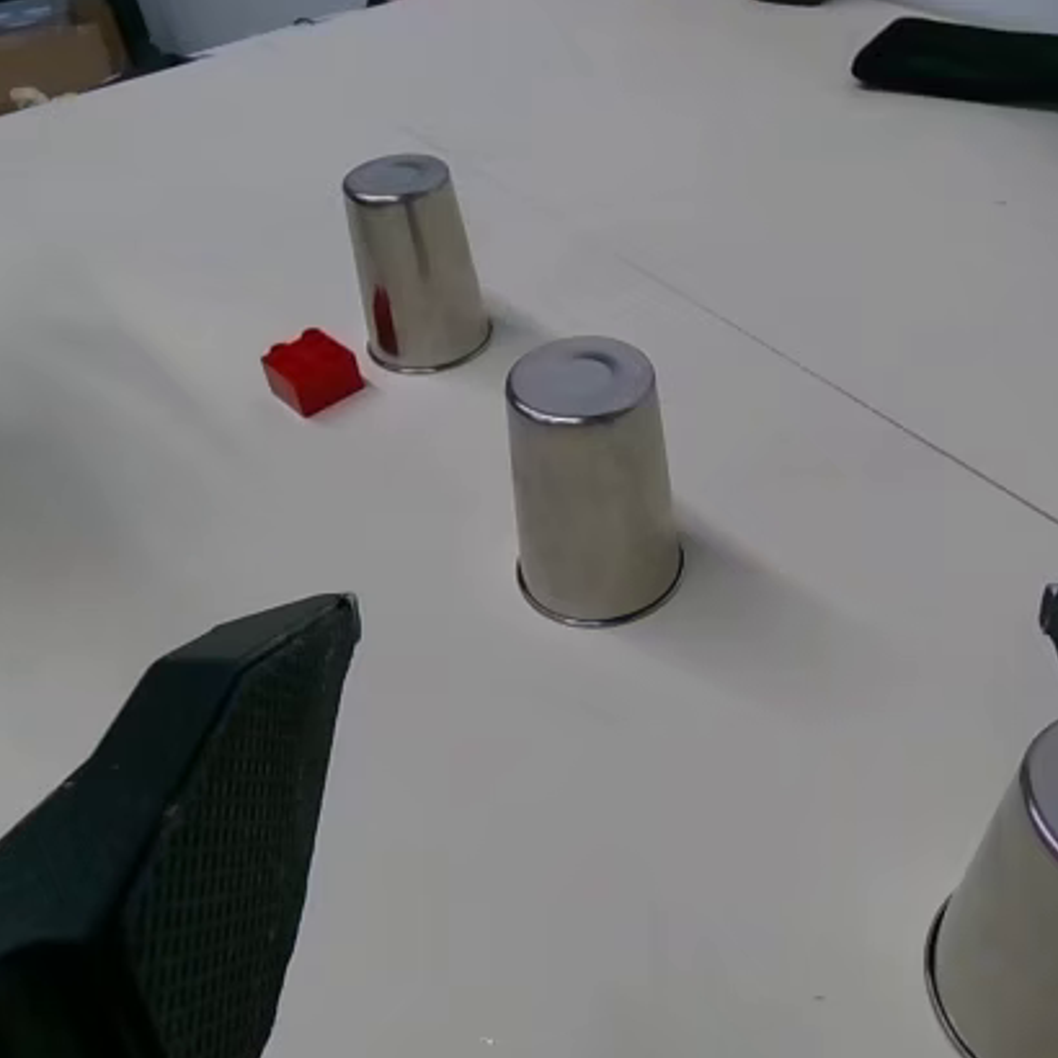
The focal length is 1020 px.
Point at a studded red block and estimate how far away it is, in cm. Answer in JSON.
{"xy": [313, 375], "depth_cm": 40.5}
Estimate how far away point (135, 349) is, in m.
0.461
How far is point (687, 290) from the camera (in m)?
0.468
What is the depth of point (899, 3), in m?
0.740
